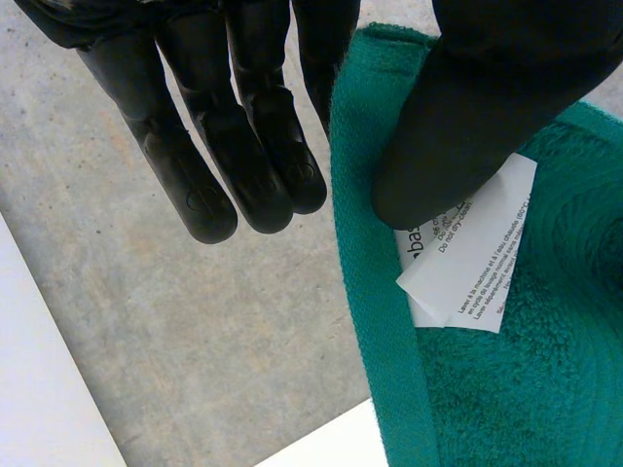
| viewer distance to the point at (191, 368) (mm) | 639 |
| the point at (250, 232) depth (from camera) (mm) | 663 |
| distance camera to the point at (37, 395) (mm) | 510 |
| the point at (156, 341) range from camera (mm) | 637 |
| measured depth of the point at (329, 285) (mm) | 667 |
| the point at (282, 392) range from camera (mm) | 647 |
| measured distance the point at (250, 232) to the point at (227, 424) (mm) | 326 |
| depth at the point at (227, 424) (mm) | 636 |
